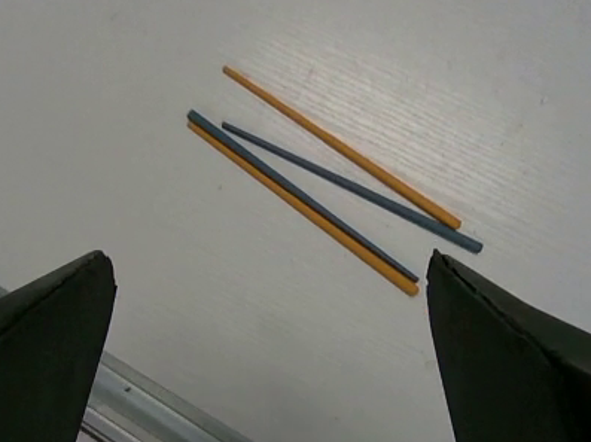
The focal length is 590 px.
The approach-axis offset between the TCP and the metal rail @ 189,432 is 1.7 in.
The separation between the fingertips and the chopsticks @ 337,146 measures 9.6 in.
Relative to the end effector, the metal rail @ 189,432 falls on the left.
